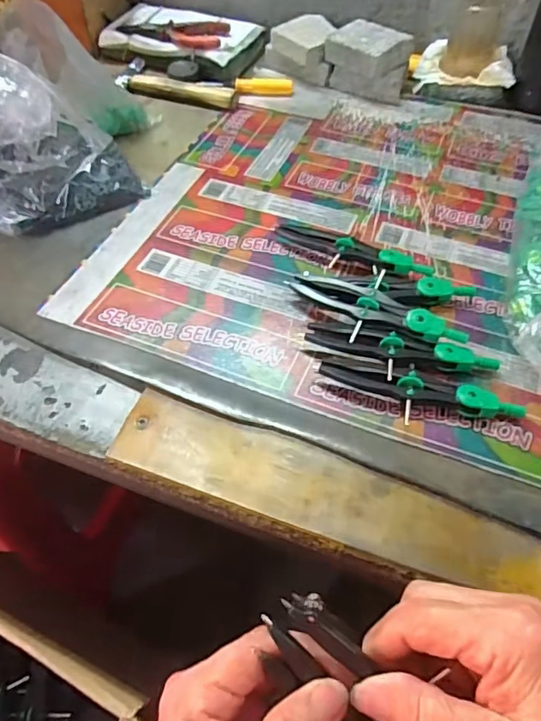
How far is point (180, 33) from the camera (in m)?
0.64
